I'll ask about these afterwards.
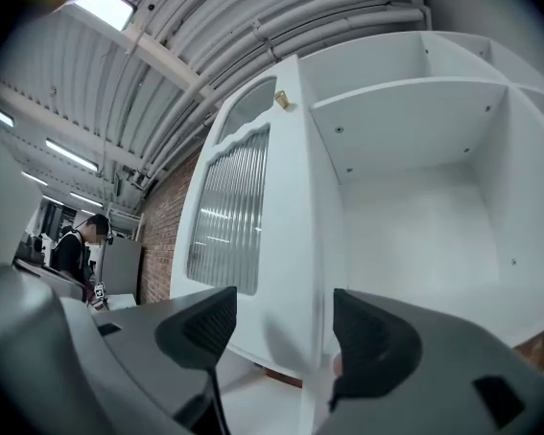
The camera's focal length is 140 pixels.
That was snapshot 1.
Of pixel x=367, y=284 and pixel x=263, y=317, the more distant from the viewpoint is pixel x=367, y=284.
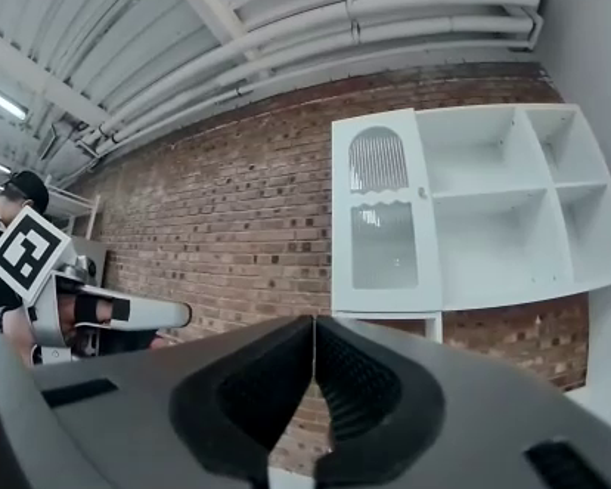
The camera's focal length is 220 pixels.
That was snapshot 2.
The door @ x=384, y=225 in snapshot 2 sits 0.610 m from the camera.
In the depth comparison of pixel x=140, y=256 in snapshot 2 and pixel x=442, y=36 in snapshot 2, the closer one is pixel x=442, y=36 in snapshot 2.
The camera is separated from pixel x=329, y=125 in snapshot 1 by 0.211 m.
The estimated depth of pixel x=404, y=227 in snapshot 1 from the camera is 0.249 m.
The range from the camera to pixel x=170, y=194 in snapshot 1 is 1.505 m.
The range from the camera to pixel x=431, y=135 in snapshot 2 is 0.709 m.
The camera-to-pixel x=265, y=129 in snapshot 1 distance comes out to 0.215 m.
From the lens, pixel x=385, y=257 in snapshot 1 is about 0.259 m away.
